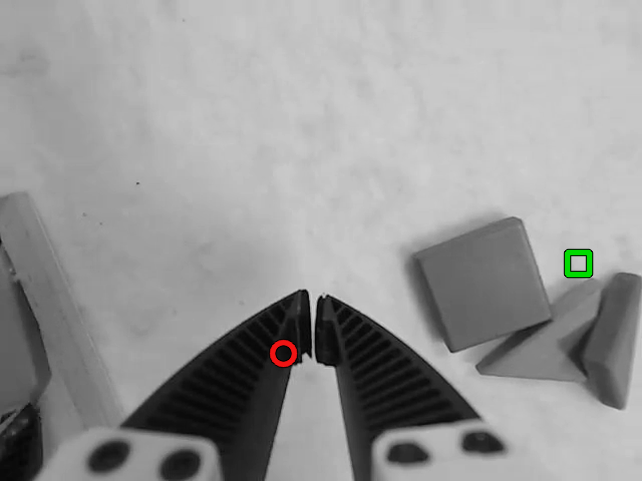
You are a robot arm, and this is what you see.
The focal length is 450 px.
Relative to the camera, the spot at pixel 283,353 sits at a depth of 0.114 meters.
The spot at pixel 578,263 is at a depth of 0.160 meters.
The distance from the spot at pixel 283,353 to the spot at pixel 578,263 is 0.111 meters.
